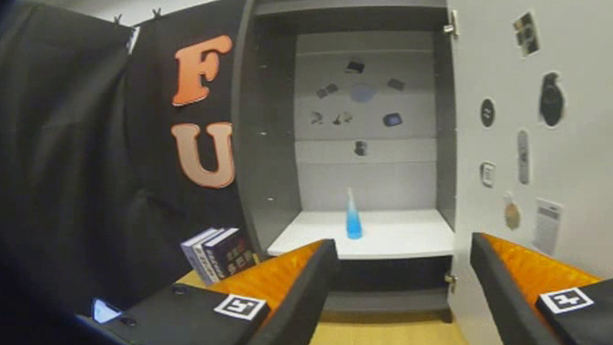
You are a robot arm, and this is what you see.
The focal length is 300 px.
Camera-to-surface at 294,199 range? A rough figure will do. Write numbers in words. thirty-four inches
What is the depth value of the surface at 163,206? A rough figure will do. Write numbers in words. forty-nine inches
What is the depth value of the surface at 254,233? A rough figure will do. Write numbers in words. twenty-five inches
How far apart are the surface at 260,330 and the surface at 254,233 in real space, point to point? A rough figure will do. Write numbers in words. twenty-two inches
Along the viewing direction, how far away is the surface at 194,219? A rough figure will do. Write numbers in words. forty-nine inches
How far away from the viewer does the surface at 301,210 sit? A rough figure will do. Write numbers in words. thirty-six inches
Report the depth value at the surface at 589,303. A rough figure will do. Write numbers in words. two inches
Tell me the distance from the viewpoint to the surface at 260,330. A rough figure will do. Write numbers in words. three inches
